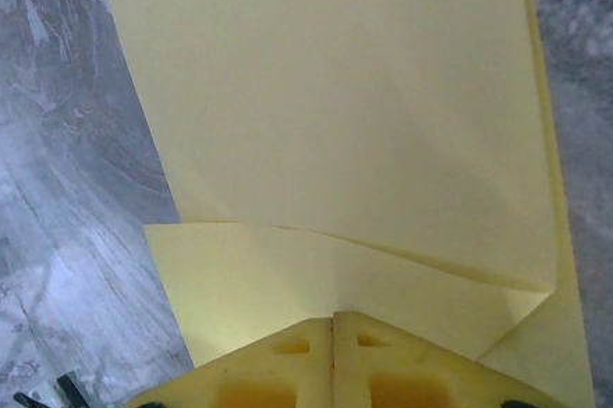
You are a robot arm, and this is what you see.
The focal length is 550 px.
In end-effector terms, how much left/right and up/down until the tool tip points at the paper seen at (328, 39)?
left 0.001 m / up 0.052 m
